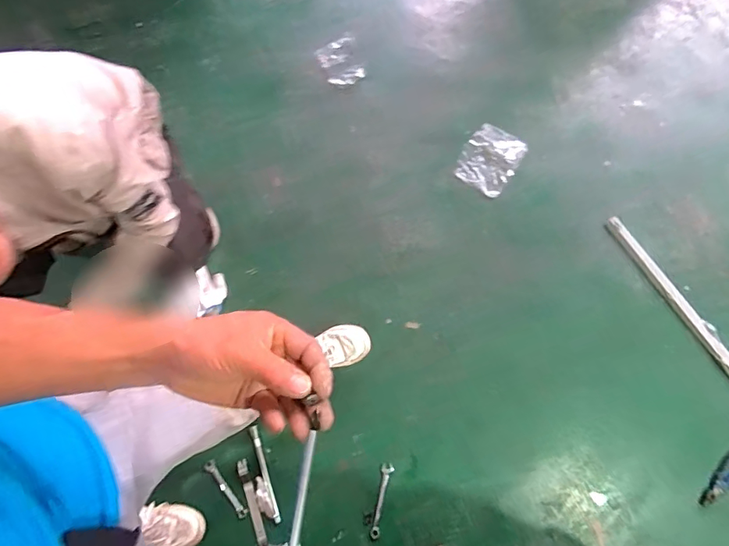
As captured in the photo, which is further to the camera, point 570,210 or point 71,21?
point 71,21

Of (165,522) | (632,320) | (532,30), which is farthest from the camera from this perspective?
(532,30)

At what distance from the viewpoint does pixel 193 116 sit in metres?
1.43

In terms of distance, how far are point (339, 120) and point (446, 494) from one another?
1131mm

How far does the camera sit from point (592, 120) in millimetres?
1454

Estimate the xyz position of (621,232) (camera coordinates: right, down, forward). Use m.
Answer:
(0.752, -0.118, 1.342)

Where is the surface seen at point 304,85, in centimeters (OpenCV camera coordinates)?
(-19.3, -60.0, 146.6)

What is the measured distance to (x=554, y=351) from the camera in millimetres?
1336

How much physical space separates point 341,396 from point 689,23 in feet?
5.37

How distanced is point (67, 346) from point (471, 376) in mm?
1095

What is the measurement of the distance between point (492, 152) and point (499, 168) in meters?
0.05

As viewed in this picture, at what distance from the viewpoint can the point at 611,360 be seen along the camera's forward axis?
1321mm

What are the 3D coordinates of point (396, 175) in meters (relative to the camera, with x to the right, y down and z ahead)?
(0.098, -0.297, 1.388)

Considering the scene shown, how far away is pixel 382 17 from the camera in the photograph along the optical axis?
149.9 centimetres

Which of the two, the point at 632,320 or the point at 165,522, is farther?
the point at 632,320

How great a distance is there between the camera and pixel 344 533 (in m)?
1.20

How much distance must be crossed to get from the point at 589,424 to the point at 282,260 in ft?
3.21

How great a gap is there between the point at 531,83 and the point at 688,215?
62.5cm

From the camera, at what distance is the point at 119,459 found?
50.1 centimetres

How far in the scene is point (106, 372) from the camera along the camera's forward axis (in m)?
0.35

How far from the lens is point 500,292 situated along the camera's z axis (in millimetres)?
1358

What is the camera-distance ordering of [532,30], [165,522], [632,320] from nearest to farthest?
1. [165,522]
2. [632,320]
3. [532,30]

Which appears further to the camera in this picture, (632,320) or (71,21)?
(71,21)
